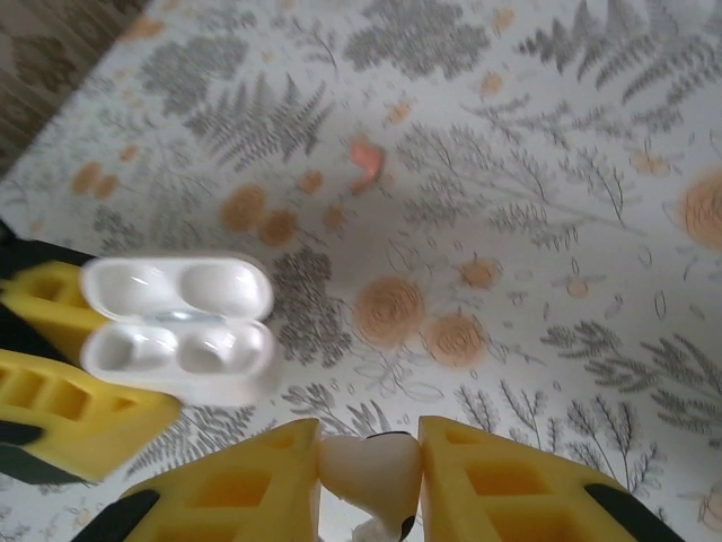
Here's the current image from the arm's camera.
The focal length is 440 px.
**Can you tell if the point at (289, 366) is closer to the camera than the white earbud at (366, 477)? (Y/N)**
N

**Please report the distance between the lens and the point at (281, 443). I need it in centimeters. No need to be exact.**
8 cm

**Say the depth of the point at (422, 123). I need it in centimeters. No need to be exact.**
29 cm

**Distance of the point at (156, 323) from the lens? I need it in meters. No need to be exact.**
0.14 m

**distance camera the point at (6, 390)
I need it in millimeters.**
127 mm

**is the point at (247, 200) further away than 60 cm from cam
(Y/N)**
N

